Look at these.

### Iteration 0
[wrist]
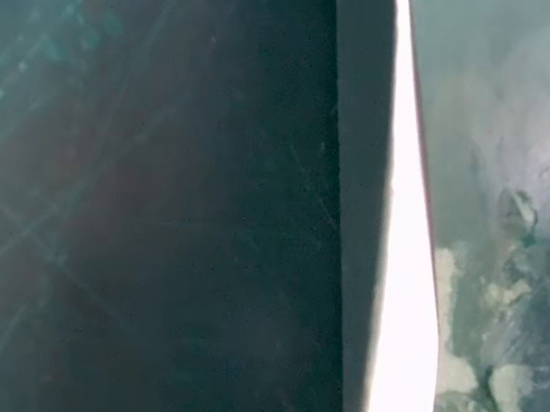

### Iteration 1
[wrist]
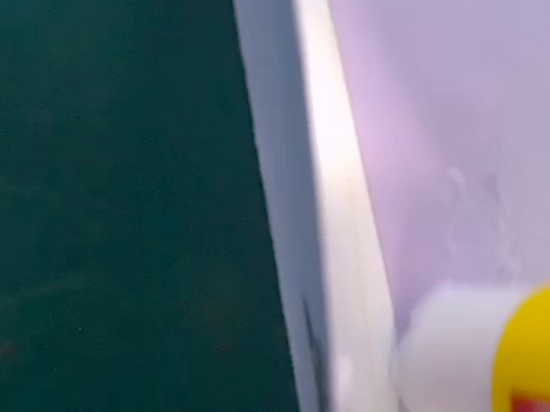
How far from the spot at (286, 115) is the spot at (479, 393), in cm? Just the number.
5
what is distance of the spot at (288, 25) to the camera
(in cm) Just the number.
8
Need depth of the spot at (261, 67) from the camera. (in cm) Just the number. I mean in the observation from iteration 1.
8
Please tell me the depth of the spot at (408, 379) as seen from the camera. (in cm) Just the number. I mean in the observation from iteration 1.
9
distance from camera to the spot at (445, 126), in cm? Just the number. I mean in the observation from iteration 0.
10
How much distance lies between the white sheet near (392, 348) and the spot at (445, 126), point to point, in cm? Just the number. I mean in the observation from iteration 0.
4
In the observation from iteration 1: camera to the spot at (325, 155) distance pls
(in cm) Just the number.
8
